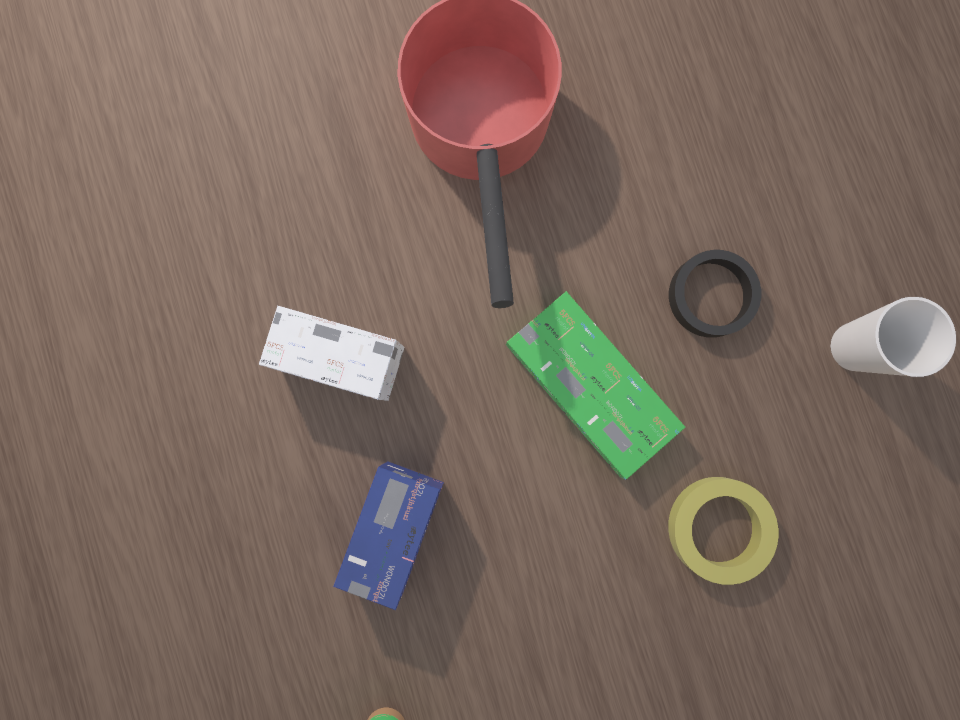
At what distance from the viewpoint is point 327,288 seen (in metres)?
0.741

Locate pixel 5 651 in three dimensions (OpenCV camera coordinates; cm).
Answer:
(-52.5, 32.2, 70.9)

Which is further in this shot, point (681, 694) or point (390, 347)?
point (681, 694)

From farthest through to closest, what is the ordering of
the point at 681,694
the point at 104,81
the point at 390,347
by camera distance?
the point at 104,81 > the point at 681,694 > the point at 390,347

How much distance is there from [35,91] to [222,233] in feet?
0.934

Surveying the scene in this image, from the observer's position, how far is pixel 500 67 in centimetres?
75.8

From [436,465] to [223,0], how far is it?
2.001 ft

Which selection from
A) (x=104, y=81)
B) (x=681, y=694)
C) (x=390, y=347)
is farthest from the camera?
(x=104, y=81)

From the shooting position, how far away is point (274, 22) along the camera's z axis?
767mm

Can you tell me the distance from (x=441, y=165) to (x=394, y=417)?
11.61 inches

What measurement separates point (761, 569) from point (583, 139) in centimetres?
52.3

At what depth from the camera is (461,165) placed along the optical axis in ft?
2.332

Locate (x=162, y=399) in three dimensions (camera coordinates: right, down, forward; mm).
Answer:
(-362, 45, 731)

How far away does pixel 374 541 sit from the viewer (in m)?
0.650

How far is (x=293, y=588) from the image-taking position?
71.4 cm

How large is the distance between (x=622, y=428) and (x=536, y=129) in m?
0.330

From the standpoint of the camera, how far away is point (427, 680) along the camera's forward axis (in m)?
0.706

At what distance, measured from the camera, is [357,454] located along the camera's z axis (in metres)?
0.726

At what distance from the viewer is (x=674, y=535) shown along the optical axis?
0.697m

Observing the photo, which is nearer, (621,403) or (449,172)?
(621,403)

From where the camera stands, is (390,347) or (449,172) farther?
(449,172)

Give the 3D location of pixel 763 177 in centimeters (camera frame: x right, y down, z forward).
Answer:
(33.2, -21.4, 75.2)

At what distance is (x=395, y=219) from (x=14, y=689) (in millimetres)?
671
